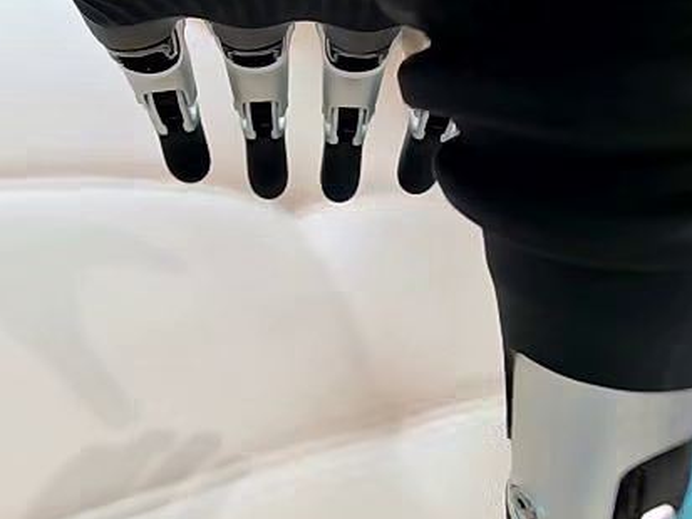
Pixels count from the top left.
**The point at (119,404) or the point at (416,158), farther from camera?**
The point at (119,404)

**Work out how far the point at (434,39) is from the camera's viewpoint.**
64 mm

**Please compute the straight-line distance between the point at (253,273) and the point at (64,349).**
111 mm

**Give me the range from the camera to the point at (381,44).**
138 mm

**What's the range from the camera to the point at (64,349)?**
227 mm

**Give an estimate of the distance between the point at (416,158) and the point at (434,39).**
110 mm

